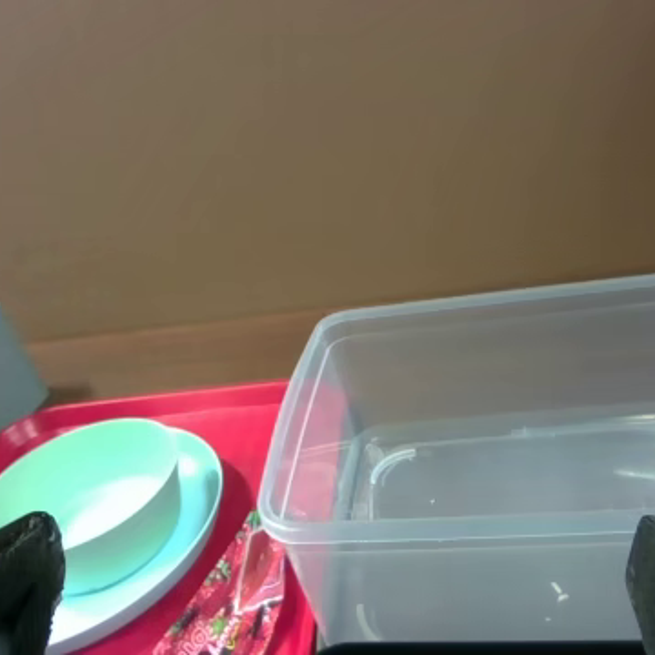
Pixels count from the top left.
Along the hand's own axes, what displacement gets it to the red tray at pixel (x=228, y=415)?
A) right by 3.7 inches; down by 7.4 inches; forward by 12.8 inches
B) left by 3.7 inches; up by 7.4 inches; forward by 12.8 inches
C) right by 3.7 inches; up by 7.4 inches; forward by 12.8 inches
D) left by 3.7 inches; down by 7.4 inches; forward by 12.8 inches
D
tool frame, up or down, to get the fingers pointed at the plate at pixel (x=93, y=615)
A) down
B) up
A
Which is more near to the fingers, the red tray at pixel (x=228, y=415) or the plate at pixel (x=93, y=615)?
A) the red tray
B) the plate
B
